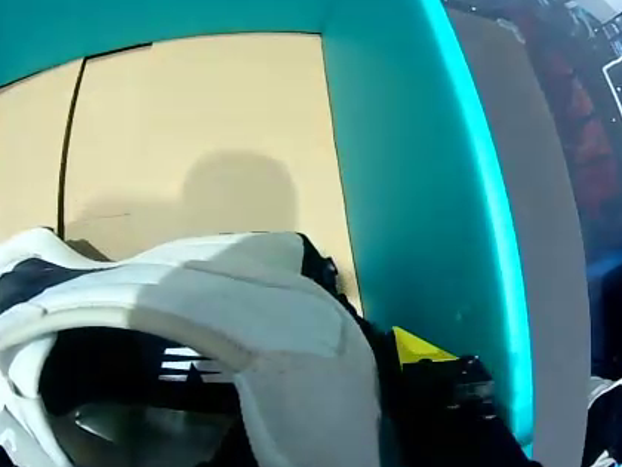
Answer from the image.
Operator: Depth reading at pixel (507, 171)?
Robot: Around 249 mm
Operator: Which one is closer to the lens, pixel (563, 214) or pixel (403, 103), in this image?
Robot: Pixel (403, 103)
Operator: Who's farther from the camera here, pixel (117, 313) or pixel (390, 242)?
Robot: Pixel (390, 242)
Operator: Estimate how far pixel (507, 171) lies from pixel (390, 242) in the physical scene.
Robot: Around 188 mm
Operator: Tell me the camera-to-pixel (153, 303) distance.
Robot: Around 78 mm
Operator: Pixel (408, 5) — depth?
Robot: Around 97 mm
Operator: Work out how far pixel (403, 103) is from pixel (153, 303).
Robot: Around 114 mm
